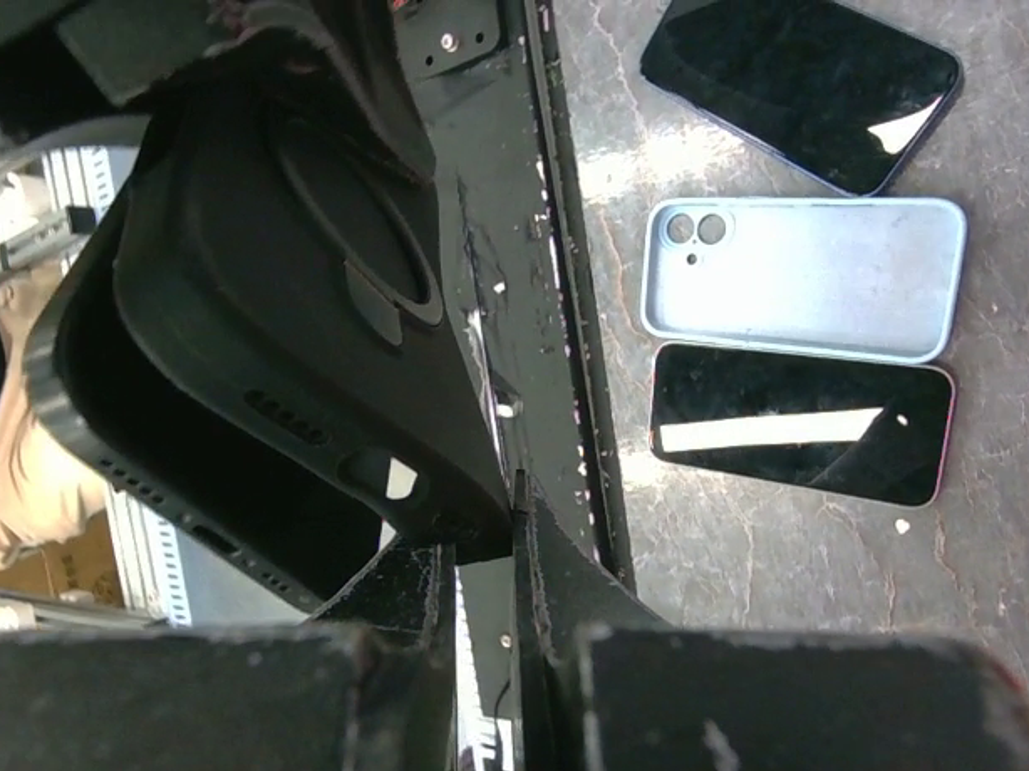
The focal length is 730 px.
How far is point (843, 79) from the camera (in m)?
0.34
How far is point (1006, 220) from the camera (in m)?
0.32
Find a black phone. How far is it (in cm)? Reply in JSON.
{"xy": [818, 423], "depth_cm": 36.9}
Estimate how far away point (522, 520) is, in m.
0.11
